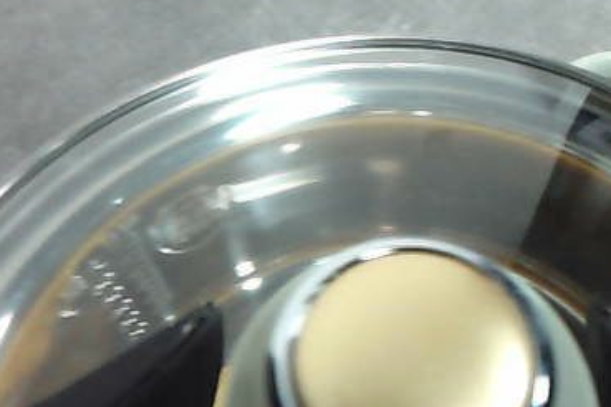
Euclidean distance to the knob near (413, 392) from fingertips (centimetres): 1.6
